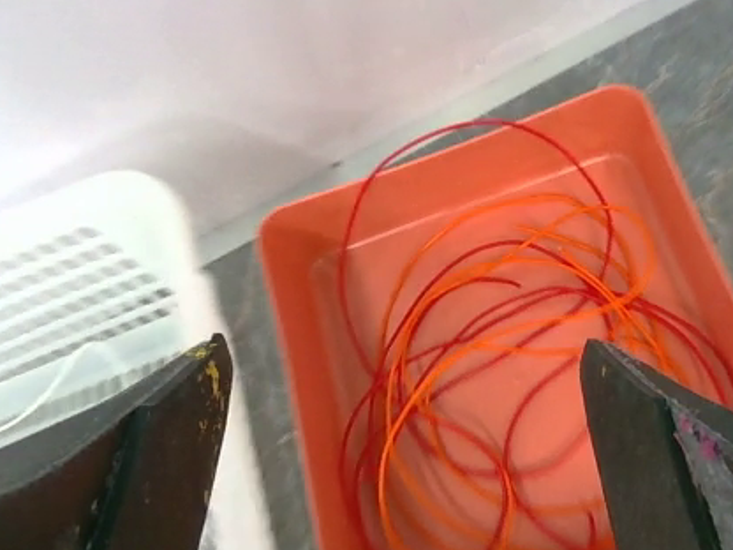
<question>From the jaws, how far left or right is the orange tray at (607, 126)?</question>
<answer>right by 0.092 meters</answer>
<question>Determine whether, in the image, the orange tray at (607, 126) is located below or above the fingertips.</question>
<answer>above</answer>
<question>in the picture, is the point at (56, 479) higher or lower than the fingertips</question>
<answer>lower</answer>
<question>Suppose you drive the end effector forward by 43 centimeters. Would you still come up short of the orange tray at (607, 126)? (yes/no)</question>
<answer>no</answer>
